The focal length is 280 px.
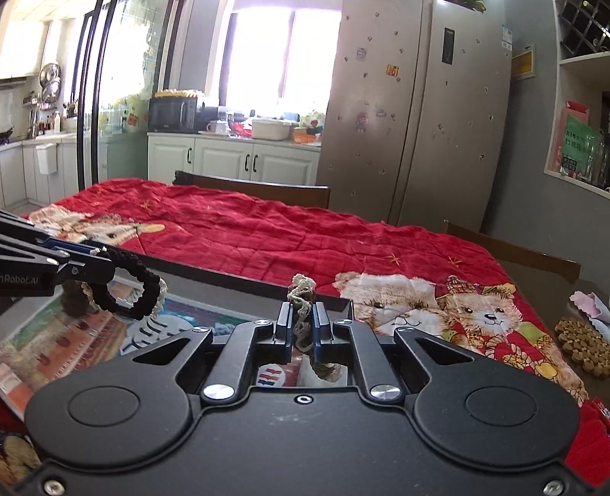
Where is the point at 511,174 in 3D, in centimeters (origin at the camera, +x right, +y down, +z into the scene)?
(101.9, -32.3, 109.3)

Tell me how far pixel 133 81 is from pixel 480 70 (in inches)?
89.96

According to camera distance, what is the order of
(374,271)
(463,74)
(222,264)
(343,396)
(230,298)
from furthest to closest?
(463,74) → (374,271) → (222,264) → (230,298) → (343,396)

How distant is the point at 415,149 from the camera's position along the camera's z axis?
4.003 ft

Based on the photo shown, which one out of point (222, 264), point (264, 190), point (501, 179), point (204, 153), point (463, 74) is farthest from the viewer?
point (204, 153)

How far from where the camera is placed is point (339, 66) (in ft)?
3.746

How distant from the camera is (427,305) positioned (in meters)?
0.323

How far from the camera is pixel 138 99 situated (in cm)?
175.0

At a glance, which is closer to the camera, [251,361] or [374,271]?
[251,361]

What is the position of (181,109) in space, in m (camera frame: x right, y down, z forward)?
(-0.857, -0.920, 1.713)

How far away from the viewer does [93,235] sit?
0.359 m

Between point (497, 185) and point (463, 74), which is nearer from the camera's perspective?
point (463, 74)

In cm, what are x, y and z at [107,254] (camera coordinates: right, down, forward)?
(-14.2, 1.0, 17.0)

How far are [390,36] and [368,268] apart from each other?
48.33 inches

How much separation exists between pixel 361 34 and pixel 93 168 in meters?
1.803

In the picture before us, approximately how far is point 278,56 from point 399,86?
1234 millimetres

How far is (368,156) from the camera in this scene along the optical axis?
50.31 inches

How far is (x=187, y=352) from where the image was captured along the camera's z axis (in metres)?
0.070

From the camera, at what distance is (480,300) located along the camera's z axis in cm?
33.6

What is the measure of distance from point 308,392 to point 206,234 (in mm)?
401

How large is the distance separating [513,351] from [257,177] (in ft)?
5.625

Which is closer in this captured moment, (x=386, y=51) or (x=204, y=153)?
(x=386, y=51)

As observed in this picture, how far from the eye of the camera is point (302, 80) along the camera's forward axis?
192.1 centimetres
